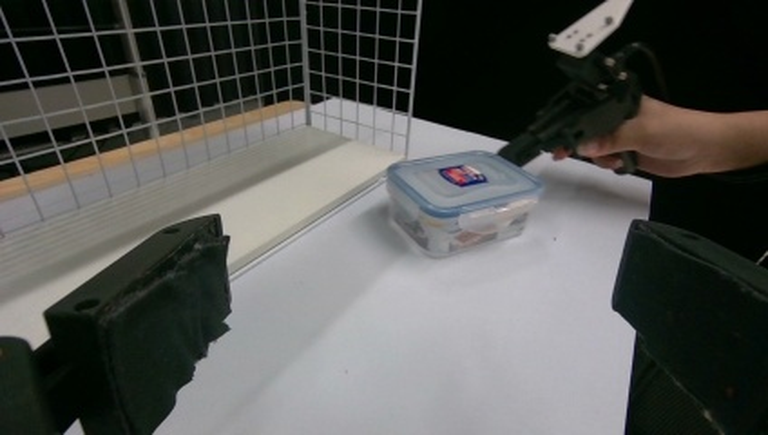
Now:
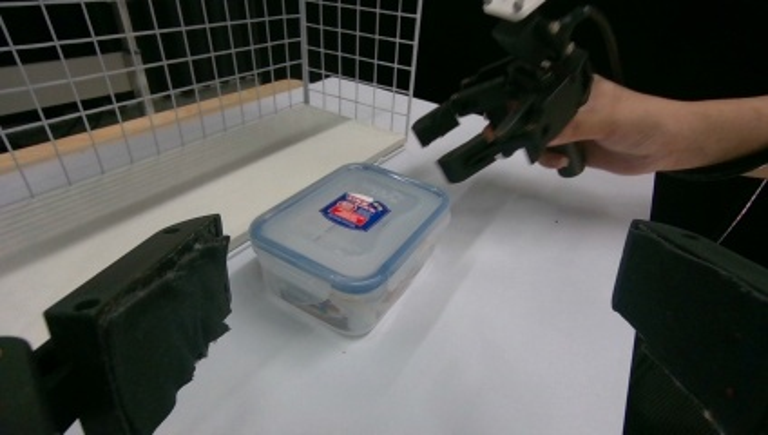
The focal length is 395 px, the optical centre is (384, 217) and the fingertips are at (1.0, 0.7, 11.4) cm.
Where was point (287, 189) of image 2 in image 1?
[289, 210]
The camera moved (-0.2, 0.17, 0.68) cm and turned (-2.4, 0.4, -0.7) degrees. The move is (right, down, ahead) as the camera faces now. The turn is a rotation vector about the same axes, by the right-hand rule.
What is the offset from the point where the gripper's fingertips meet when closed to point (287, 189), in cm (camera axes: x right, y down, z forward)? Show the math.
Same point in image 1: (289, 210)
Lens distortion: small
With the camera's turn undone = (289, 210) rotated by (2.4, -0.4, 0.7) degrees = (286, 192)
Shift in y = 192 - 189 = 3 px, too small to triangulate
Depth: about 34.3 cm
Right of the camera = (x - centre x) * depth / focal length = (287 - 384) * 34.3 / 395 = -8.4 cm
Down from the camera = (y - centre y) * depth / focal length = (189 - 217) * 34.3 / 395 = -2.4 cm
From the fingertips = (right, down, depth) - fingertips = (-8.4, -2.4, 34.3) - (1.0, 0.7, 11.4) = (-9.4, -3.1, 22.9) cm
Between the fingers? no
